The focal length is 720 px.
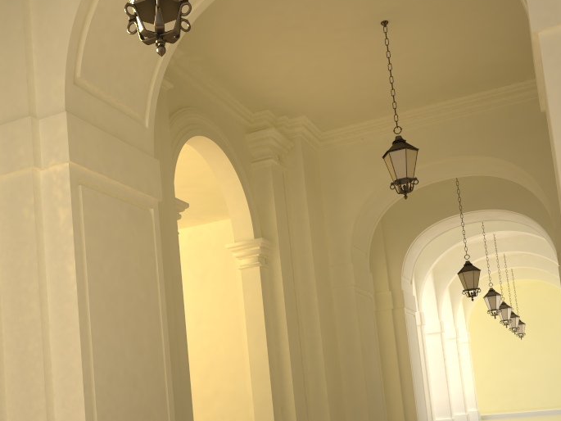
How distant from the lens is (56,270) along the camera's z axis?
5778 mm

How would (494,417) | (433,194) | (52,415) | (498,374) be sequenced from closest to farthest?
(52,415) → (433,194) → (494,417) → (498,374)

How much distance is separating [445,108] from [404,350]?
6.49 metres

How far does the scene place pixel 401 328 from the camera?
57.8 feet

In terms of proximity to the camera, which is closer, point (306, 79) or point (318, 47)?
point (318, 47)

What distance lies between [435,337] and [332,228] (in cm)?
1361

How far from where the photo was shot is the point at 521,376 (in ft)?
121

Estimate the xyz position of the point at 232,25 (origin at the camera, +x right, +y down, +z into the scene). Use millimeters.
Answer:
(-657, -2464, 10226)

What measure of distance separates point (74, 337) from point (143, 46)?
9.79 ft

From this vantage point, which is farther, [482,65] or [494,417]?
[494,417]

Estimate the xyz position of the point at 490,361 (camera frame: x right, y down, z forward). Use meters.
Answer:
(11.09, 7.95, 37.63)

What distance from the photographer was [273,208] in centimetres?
1265

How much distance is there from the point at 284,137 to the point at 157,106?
422 cm

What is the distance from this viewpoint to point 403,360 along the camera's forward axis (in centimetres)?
1742

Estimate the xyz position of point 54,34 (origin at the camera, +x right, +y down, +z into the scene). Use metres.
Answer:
(-1.91, -1.46, 6.27)

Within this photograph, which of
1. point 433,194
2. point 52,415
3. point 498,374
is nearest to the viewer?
point 52,415

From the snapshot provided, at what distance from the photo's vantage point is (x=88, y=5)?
632 cm

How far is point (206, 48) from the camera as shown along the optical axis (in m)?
10.7

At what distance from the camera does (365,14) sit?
1036 cm

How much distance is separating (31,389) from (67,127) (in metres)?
2.16

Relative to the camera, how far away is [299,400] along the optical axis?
12.0 meters

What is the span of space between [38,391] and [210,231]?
14705 millimetres

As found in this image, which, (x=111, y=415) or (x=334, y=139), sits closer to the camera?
(x=111, y=415)
